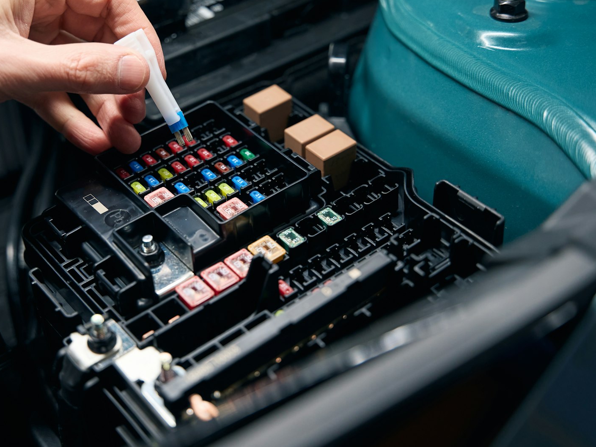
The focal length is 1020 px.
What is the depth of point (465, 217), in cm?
45.7
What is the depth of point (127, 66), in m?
0.455
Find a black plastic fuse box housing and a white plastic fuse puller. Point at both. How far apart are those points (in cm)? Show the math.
Black plastic fuse box housing: pixel (271, 298), depth ≈ 42.7 cm
White plastic fuse puller: pixel (158, 86), depth ≈ 48.2 cm
Offset across the image ≈ 10.7 cm
Depth offset = 48.2 − 42.7 = 5.5 cm
Distance = √(offset across the image² + depth offset²) = √(10.7² + 5.5²) = 12.0 cm
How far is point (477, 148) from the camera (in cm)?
48.3
